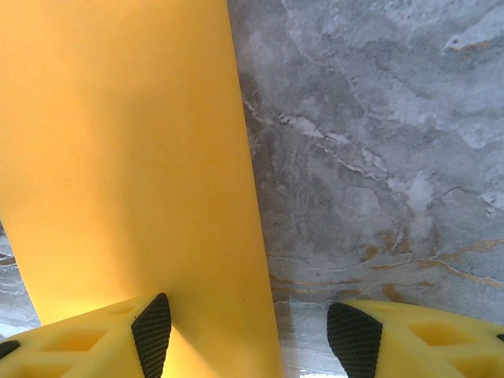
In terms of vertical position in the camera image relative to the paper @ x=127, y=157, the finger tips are further down.
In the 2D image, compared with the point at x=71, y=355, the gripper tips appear higher.
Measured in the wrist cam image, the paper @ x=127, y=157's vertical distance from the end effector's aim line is 4.4 centimeters up.
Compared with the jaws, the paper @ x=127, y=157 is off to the left.
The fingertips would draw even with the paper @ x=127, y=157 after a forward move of 0.9 centimeters.
